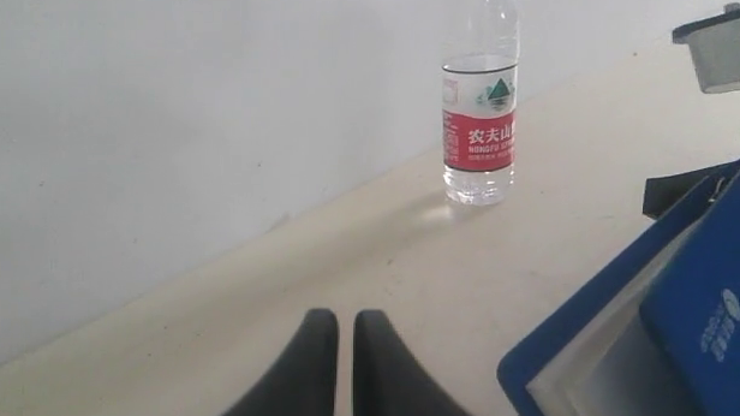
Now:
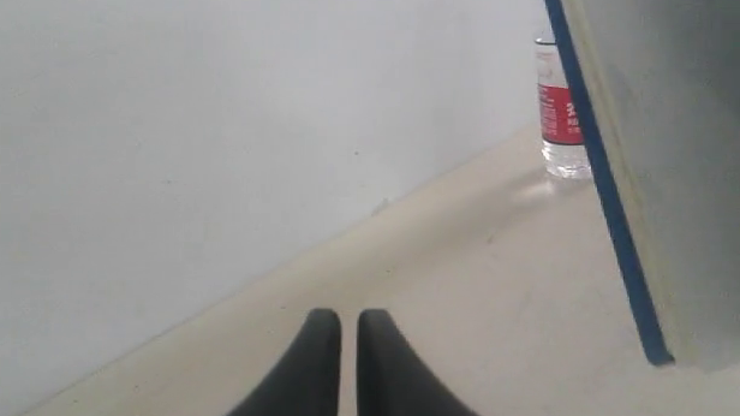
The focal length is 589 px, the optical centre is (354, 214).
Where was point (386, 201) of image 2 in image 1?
[286, 216]
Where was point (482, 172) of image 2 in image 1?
[384, 192]
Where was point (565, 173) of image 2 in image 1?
[463, 199]
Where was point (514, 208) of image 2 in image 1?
[415, 231]
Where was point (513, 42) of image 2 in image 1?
[420, 66]
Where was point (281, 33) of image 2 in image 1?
[184, 31]
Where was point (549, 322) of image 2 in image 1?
[445, 349]
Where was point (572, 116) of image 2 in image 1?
[474, 143]
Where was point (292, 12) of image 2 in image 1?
[197, 11]
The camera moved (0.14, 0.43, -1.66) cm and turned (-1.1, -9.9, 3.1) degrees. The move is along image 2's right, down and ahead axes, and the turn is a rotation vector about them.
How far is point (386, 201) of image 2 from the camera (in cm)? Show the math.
Match in image 1: (286, 216)
Lens distortion: small
With the camera's turn undone = (286, 216) rotated by (1.1, 9.9, -3.1) degrees = (388, 206)
Shift in y = 206 - 201 = 5 px, too small to triangulate
Estimated depth ≈ 56.1 cm
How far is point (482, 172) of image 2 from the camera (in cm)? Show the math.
Match in image 1: (384, 192)
Lens distortion: small
With the camera's turn undone = (384, 192) rotated by (1.1, 9.9, -3.1) degrees = (486, 176)
Shift in x = 486 - 482 = 4 px, too small to triangulate
Estimated depth ≈ 58.8 cm
